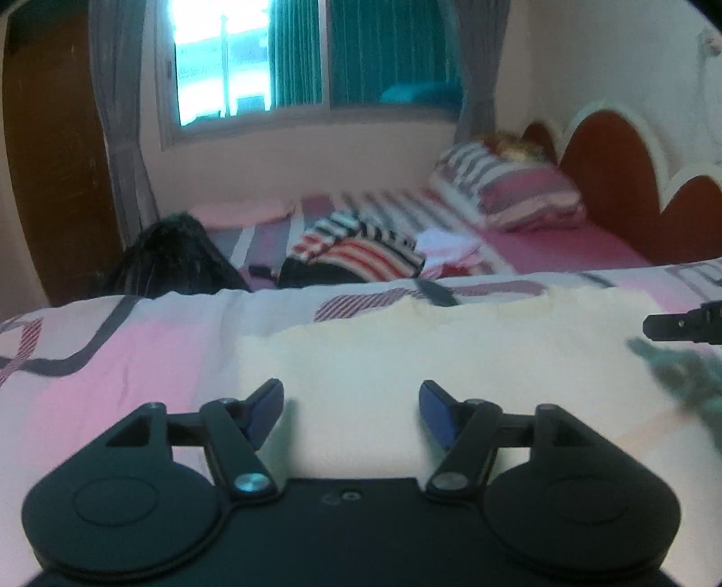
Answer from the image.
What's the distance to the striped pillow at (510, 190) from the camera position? Around 1.13 m
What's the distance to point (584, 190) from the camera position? Around 1.24 m
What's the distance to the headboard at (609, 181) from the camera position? Around 1.07 m
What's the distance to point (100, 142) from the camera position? Around 1.19 m
